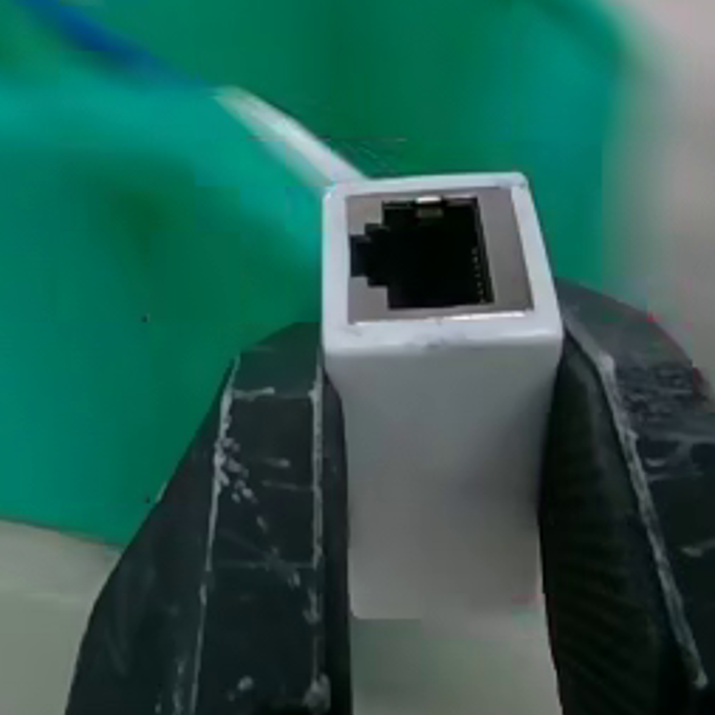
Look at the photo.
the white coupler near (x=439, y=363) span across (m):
0.015
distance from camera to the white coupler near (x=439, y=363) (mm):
79
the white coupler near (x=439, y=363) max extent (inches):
1.4
